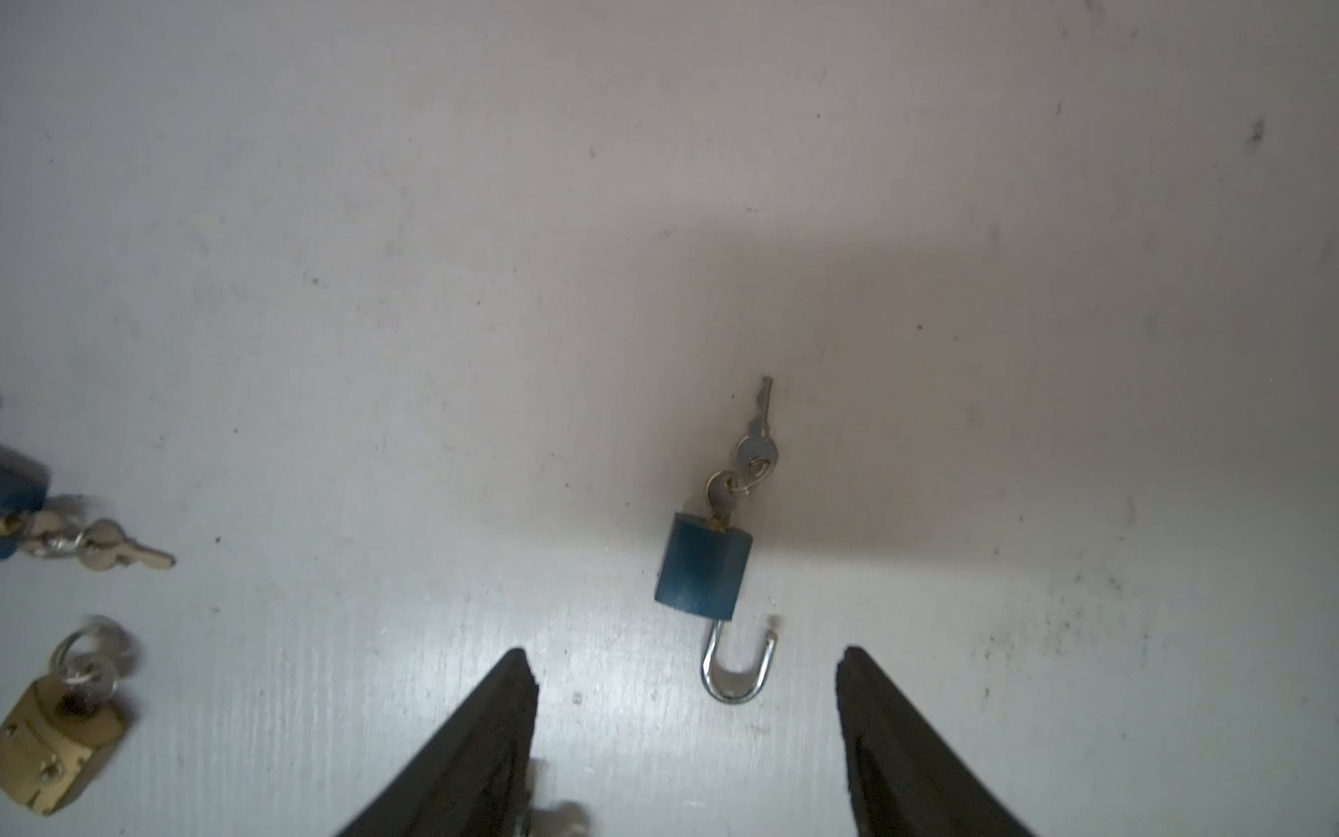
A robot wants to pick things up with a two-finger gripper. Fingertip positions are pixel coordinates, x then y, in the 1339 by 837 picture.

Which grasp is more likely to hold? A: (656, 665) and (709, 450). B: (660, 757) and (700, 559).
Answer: A

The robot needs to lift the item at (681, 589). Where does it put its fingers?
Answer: [[681, 628], [723, 497]]

